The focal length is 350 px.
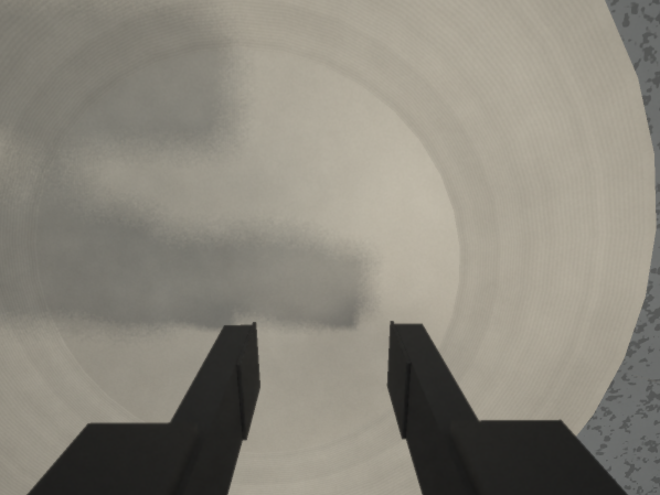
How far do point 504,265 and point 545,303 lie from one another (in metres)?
0.02

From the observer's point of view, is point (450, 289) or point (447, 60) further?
point (450, 289)

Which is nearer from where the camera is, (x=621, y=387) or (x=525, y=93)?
(x=525, y=93)

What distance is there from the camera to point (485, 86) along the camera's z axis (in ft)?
0.33

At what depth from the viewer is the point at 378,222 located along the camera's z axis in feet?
0.38

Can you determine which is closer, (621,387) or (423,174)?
(423,174)

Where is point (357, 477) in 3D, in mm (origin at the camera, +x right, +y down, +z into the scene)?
(10, 90, 137)

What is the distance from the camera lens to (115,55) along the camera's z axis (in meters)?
0.10

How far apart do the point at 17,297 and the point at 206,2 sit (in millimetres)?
115

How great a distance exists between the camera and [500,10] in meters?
0.09

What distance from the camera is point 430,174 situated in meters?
0.11

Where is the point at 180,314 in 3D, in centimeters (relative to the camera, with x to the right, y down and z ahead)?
(-5.4, 2.4, 12.3)

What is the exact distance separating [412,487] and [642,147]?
0.14 metres

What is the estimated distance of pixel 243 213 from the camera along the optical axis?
11.5 centimetres

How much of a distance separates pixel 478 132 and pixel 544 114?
1.8 cm

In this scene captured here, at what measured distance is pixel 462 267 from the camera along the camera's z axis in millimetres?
121

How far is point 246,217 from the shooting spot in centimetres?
11.5
